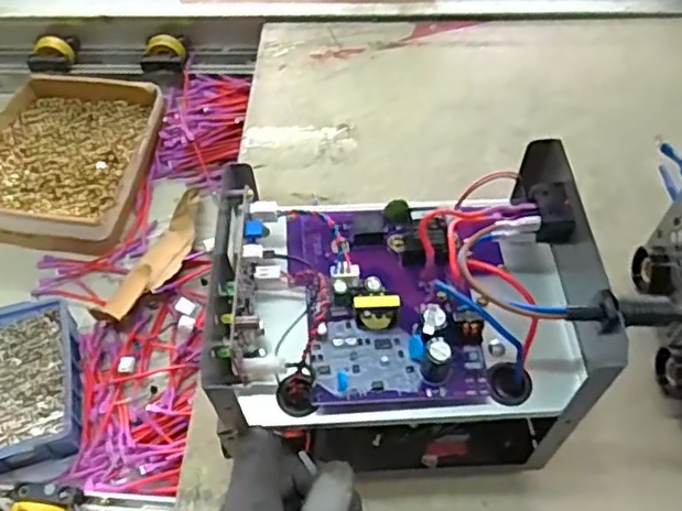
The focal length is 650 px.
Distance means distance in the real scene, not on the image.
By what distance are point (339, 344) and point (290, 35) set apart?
0.508 metres

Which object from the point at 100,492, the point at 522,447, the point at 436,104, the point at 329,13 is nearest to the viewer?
the point at 522,447

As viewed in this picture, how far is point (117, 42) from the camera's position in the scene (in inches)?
32.05

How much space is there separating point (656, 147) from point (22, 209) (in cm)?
63.2

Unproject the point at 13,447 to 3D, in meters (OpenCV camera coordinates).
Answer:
(-0.271, 0.159, 0.525)

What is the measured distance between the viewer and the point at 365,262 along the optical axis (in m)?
0.408

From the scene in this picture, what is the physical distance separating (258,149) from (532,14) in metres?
0.367

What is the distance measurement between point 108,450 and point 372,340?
303mm

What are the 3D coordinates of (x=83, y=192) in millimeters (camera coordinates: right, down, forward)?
(-283, -70, 700)

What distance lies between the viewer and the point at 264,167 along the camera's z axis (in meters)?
0.655

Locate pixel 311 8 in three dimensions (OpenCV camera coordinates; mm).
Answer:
(-37, -301, 794)

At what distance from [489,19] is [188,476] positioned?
0.601 meters

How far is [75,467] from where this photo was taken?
0.546 metres

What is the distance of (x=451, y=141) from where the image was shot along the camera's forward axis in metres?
0.667

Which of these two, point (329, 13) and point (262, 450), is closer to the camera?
point (262, 450)

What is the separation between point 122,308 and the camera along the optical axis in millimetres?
625

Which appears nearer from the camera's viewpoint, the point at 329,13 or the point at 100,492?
the point at 100,492

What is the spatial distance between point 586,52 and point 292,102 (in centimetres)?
32.2

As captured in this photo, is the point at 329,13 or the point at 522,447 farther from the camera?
the point at 329,13

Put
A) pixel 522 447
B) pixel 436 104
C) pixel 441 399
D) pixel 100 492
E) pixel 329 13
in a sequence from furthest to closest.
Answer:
pixel 329 13 → pixel 436 104 → pixel 100 492 → pixel 522 447 → pixel 441 399

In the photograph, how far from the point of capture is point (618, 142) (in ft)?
2.131

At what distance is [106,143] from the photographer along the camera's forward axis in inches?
29.06

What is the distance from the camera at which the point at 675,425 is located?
493mm
